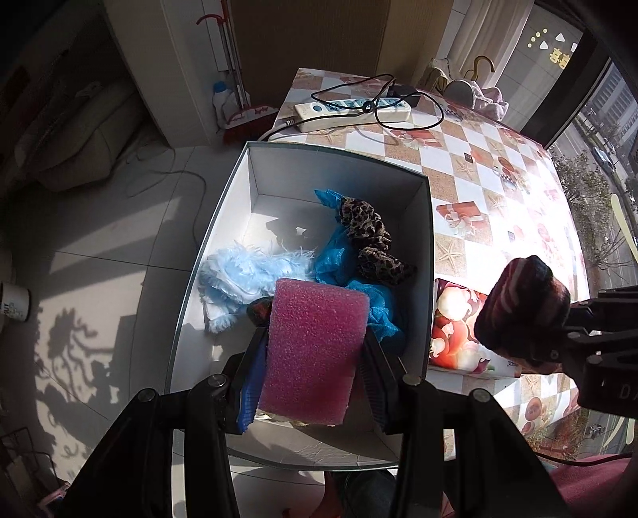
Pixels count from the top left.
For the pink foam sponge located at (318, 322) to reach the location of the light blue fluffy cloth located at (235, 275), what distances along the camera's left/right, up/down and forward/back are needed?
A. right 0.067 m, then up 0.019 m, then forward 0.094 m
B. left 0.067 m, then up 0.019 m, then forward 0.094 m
B
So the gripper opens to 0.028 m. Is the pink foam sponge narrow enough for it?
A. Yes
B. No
B
